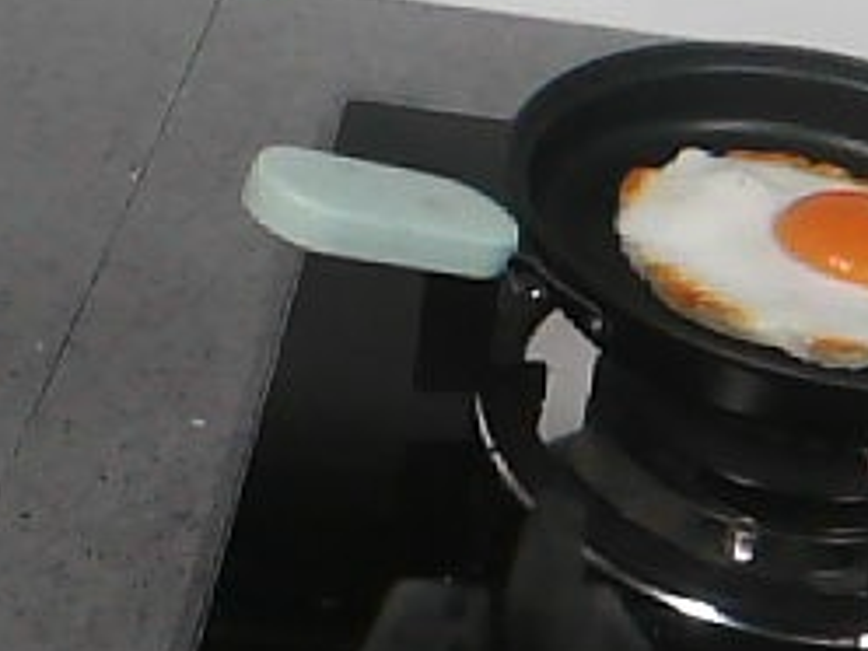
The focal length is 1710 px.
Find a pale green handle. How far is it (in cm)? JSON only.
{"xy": [327, 201], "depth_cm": 35.1}
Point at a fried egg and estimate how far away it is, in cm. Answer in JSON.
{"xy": [792, 253], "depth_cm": 43.6}
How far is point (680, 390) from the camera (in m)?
0.40
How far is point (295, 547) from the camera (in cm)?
43.5
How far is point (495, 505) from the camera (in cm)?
45.6
